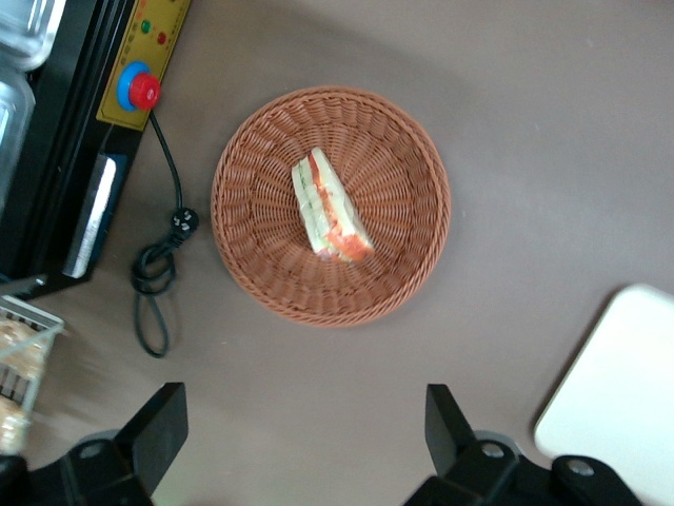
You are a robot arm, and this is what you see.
Relative to the camera, the spot at pixel (158, 167) sits at a depth of 0.559 m.
Between the sandwich at (329, 207) and the beige tray at (622, 390), the one that comes first in depth is the sandwich.
Along the camera's viewing axis, the round reddish-brown basket at (405, 180) is 0.524 m out.
The depth of the spot at pixel (87, 190) is 0.474 m.
In the real scene, the sandwich at (329, 207) and the round reddish-brown basket at (405, 180) are separated by 0.130 m, point to point.
The range from the camera to the red button at (136, 86) is 0.461 m.
